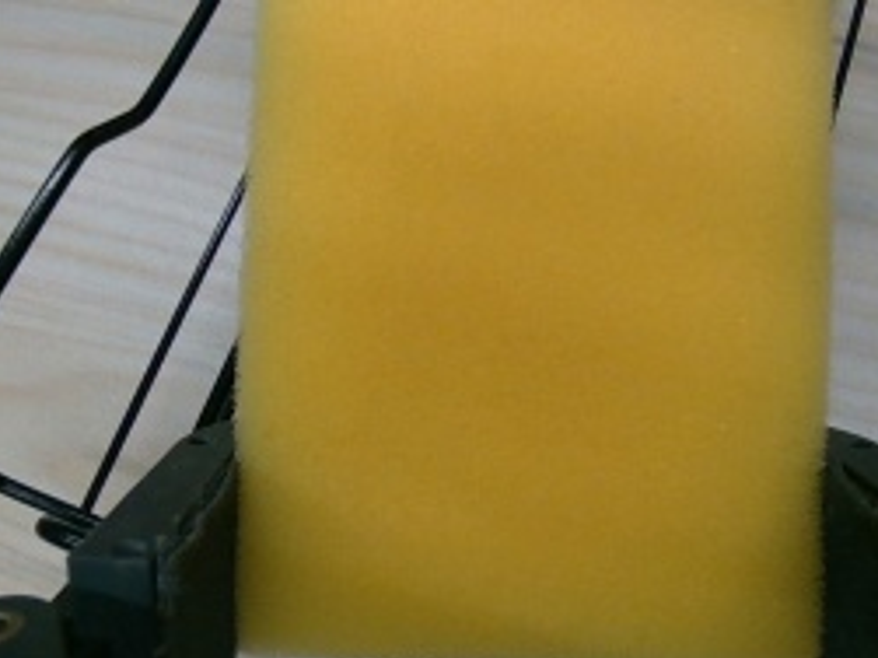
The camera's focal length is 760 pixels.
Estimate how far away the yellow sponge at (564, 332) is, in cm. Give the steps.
Physical size ≈ 6.4 cm
Edge pixels: (244, 325), (825, 338)
Size in pixels = √((825 − 244)² + (338 − 325)²) = 581 px
Distance = focal length × physical size ÷ size in pixels = 760 × 6.4 ÷ 581 = 8.4 cm
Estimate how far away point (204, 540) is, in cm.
7.4
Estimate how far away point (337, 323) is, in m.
0.083
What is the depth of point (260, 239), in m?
0.083
